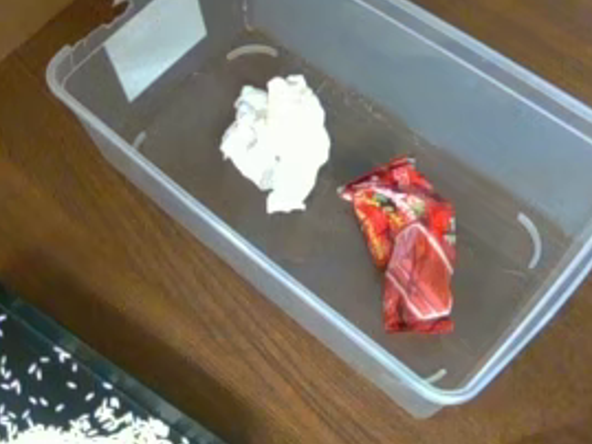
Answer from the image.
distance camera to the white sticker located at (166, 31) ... 0.50 m
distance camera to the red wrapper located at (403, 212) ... 0.45 m
